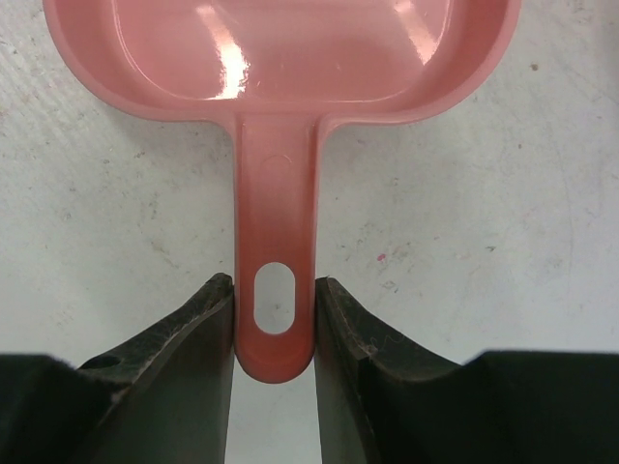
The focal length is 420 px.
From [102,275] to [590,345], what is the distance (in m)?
0.352

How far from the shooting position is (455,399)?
0.134ft

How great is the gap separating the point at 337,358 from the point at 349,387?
1.7 centimetres

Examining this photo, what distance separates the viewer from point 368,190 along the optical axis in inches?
9.00

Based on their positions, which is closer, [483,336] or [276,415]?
[276,415]

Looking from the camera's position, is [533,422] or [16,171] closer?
[533,422]

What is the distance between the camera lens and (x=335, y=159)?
0.217 meters

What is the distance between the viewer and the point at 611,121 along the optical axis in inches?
10.23

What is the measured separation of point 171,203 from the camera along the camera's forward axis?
0.655ft

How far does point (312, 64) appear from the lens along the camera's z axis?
148mm

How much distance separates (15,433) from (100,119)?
17.2 centimetres

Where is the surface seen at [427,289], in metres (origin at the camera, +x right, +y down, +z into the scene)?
(0.073, 0.036, 0.266)

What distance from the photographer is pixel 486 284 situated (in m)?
0.279

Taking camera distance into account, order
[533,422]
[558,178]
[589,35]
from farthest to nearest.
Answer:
[558,178]
[589,35]
[533,422]

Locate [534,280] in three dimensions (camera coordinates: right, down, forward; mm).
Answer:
(151, 33, 291)

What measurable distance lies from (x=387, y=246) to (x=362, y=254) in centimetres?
1.6

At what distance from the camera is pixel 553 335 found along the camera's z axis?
31.8 cm

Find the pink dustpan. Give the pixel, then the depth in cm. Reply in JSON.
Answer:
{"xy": [281, 48], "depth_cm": 14.8}
